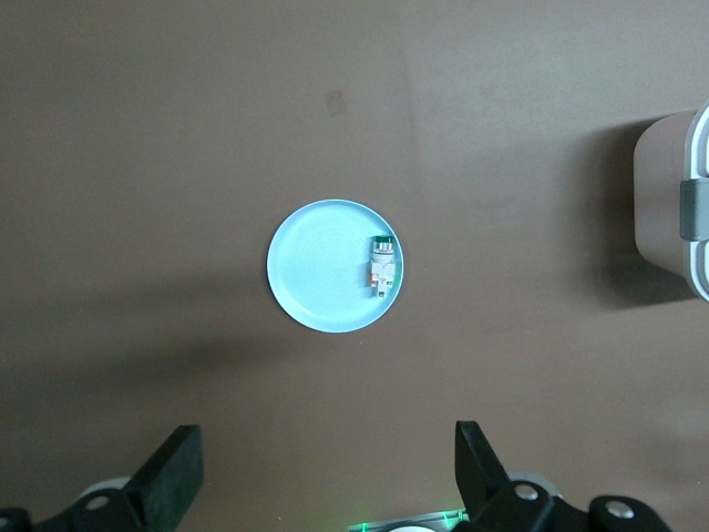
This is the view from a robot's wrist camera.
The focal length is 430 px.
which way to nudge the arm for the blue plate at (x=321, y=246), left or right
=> Left.
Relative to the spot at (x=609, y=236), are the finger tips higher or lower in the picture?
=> Lower.
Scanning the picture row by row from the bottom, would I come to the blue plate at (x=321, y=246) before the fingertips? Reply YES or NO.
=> NO.
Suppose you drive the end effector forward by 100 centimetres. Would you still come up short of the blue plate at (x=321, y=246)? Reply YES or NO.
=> NO.
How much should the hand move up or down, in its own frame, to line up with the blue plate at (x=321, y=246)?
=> Up: 5.8 centimetres.
